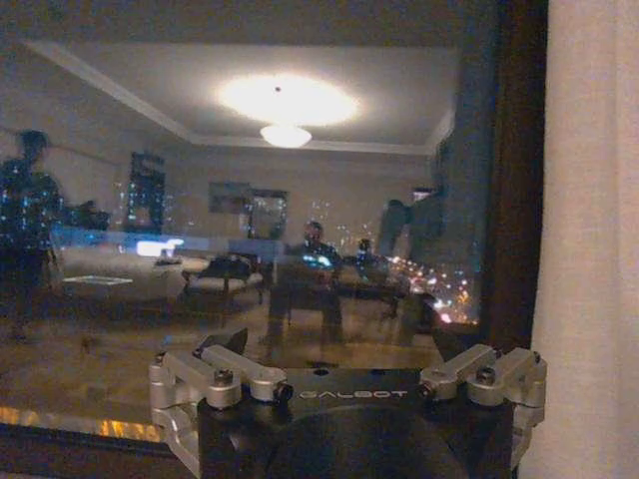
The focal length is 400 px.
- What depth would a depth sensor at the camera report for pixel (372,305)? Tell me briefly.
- About 80.7 cm.
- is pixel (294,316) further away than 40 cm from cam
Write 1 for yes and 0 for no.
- 1
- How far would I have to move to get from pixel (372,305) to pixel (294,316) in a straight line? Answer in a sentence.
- It's about 16.7 cm.
